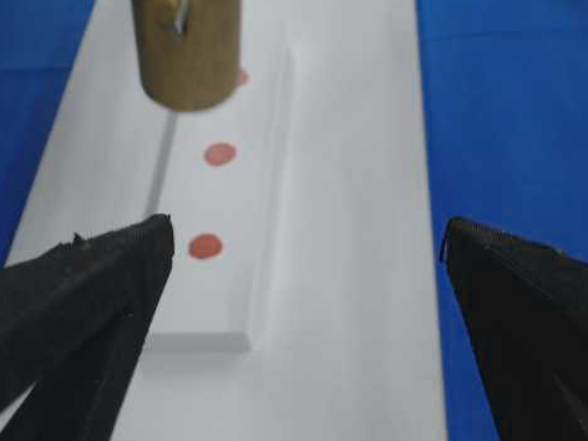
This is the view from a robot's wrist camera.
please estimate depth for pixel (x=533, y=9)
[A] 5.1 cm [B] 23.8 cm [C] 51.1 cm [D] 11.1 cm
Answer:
C
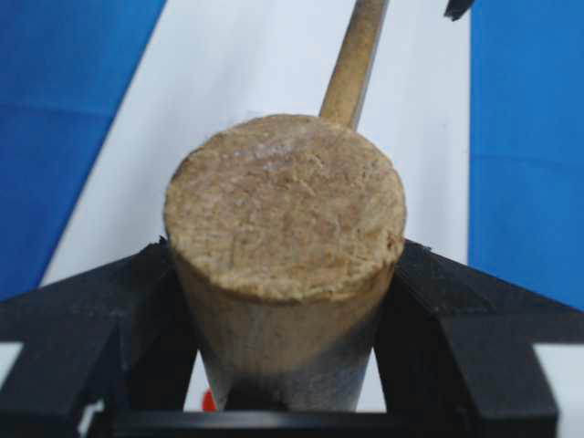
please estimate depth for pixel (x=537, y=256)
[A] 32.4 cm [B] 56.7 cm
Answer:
A
